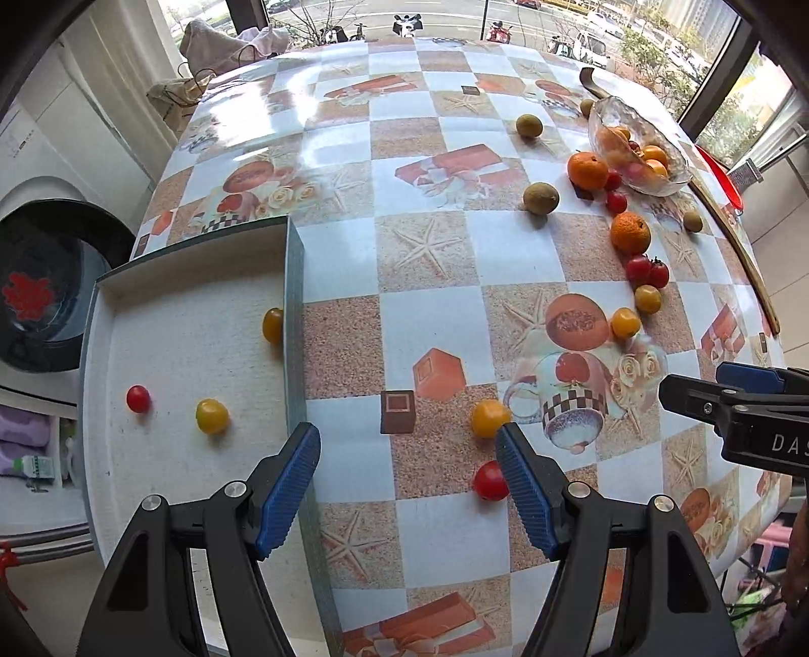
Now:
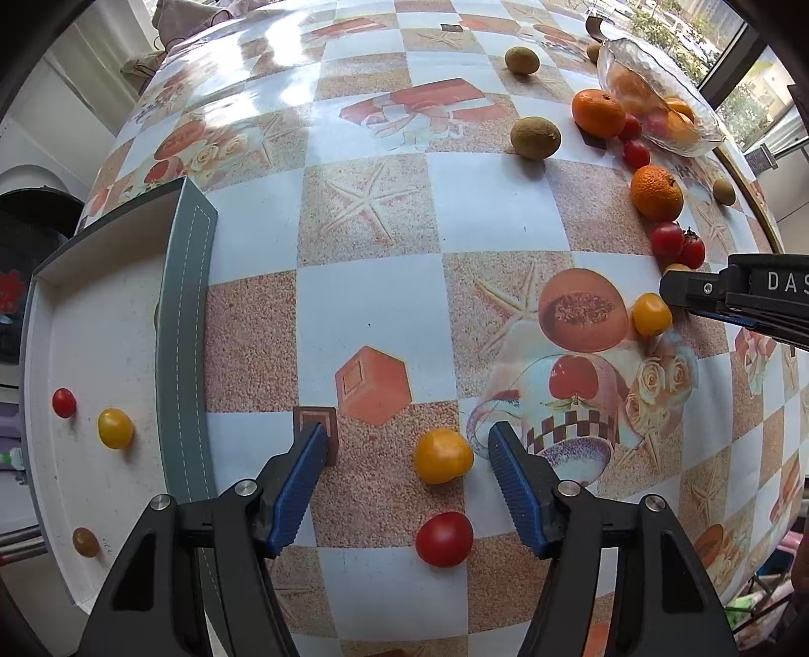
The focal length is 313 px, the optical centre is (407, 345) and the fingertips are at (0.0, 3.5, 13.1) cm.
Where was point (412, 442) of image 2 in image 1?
[467, 412]
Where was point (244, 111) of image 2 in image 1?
[309, 160]
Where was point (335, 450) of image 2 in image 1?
[413, 421]
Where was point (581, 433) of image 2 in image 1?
[580, 406]
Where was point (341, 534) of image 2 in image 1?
[415, 487]
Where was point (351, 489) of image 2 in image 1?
[424, 450]
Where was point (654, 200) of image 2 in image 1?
[627, 239]
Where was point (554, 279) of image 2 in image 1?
[555, 301]
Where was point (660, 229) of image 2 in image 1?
[632, 260]
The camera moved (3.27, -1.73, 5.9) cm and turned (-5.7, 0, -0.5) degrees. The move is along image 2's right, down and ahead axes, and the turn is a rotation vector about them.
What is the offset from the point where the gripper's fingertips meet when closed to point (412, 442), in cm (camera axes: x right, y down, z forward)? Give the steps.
In image 1: (467, 412)
Lens distortion: small
Without the rotation = (467, 412) rotated by (5.7, 0, 0.5) degrees = (466, 381)
Disparity in y = 381 - 442 = -61 px
Pixels from centre = 381 - 345 = 36 px
Depth = (focal length × move down - pixels from centre × move ahead) / disparity = (313 × (-1.73) - 36 × 5.9) / (-61) = (-541.49 - 212.4) / (-61) = -753.89 / (-61) = 12.4 cm
Right of the camera ≈ 0.2 cm
Down from the camera ≈ 4.0 cm
From the fingertips = (right, down, depth) - fingertips = (0.2, 4.0, 12.4) - (0.0, 3.5, 13.1) = (0.2, 0.5, -0.7) cm
Between the fingers? yes
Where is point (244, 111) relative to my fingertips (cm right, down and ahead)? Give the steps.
In image 1: (309, 160)
Lens distortion: too large to triangulate
Estimated depth ≈ 15.4 cm
Right of the camera ≈ -11.7 cm
Down from the camera ≈ -16.8 cm
From the fingertips = (right, down, depth) - fingertips = (-11.7, -16.8, 15.4) - (0.0, 3.5, 13.1) = (-11.7, -20.3, 2.3) cm
Between the fingers? no
